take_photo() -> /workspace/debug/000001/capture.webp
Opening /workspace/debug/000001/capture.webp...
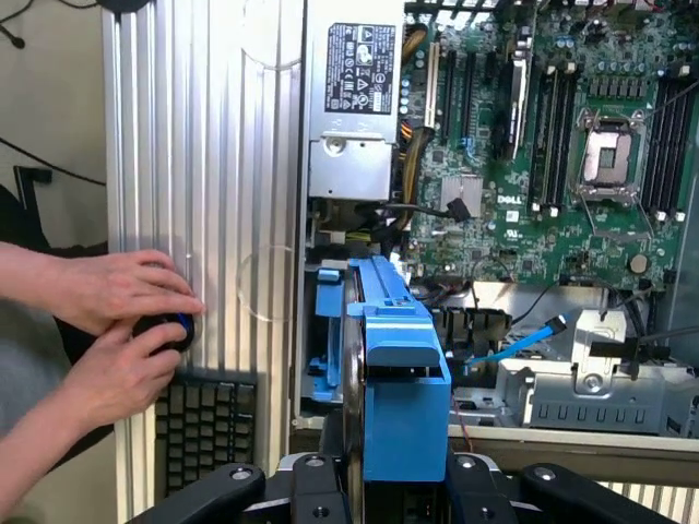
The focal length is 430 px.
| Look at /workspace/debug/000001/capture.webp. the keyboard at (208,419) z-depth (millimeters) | 516 |
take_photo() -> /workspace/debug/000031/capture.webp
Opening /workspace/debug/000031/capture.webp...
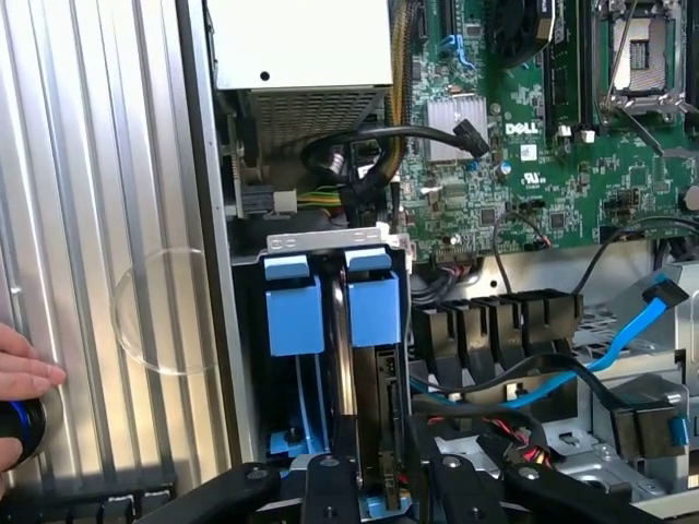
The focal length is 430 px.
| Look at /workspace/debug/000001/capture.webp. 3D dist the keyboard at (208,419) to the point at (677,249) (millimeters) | 578 |
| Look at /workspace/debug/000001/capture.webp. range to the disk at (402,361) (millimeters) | 93 |
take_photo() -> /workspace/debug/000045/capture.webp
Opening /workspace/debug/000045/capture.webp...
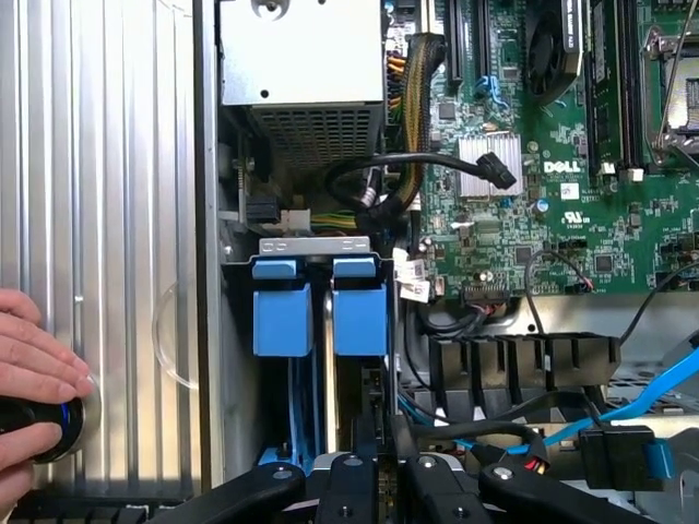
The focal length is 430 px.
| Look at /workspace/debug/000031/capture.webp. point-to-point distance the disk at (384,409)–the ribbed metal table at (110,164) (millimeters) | 254 |
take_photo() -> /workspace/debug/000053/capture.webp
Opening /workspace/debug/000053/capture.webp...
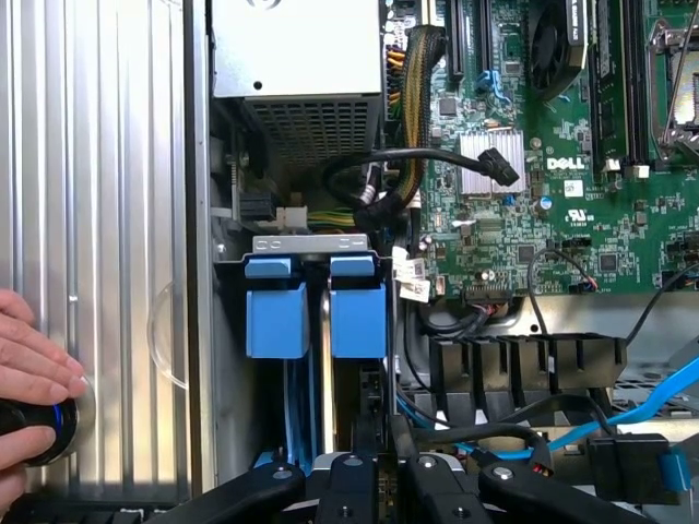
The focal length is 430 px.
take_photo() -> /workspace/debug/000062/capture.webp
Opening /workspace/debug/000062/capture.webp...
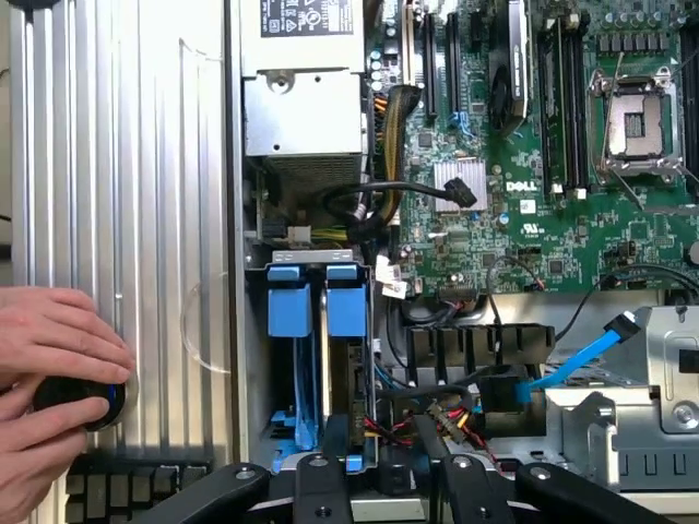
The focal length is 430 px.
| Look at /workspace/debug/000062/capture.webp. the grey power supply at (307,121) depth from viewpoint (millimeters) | 230 |
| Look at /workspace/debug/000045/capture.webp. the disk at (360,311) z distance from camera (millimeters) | 172 |
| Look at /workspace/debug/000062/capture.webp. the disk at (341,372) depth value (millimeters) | 241 |
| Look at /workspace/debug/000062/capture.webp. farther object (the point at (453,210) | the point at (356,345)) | point at (453,210) |
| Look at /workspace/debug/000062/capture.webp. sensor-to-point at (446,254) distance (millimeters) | 373 |
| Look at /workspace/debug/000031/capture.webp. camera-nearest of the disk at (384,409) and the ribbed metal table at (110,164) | disk |
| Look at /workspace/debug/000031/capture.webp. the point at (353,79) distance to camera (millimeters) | 152 |
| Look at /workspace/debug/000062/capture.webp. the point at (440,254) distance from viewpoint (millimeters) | 374 |
